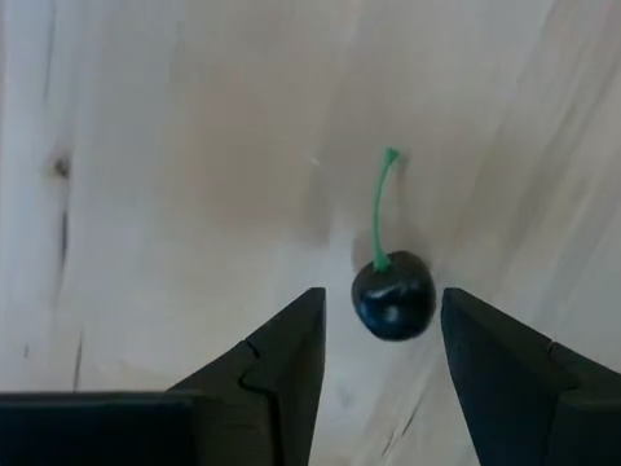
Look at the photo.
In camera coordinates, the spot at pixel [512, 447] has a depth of 2.7 inches.
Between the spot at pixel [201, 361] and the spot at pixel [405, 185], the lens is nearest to the spot at pixel [405, 185].
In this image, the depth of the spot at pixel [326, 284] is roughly 5.2 inches.
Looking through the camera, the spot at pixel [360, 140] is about 4.6 inches away.
